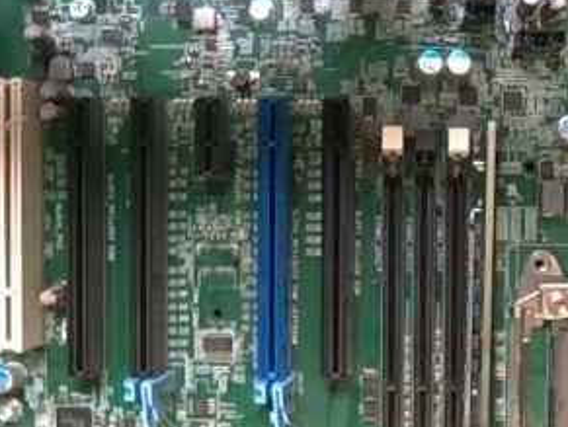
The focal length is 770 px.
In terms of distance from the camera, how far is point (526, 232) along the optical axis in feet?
0.806

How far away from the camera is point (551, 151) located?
24.5cm

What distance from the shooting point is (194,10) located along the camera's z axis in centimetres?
26.2

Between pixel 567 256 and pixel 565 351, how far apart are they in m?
0.032

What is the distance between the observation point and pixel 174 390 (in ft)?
0.862

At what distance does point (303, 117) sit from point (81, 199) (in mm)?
76

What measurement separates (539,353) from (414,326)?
4.3 centimetres

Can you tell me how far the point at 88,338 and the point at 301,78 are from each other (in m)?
0.109

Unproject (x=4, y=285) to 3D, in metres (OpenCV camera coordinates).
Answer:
(-0.085, 0.023, 0.256)

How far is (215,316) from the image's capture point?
0.857 ft

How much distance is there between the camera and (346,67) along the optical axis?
10.06 inches

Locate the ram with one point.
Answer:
(490, 324)

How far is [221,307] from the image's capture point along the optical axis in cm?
26.1

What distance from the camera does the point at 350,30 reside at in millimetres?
255

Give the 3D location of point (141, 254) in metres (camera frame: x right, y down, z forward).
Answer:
(-0.045, 0.013, 0.258)
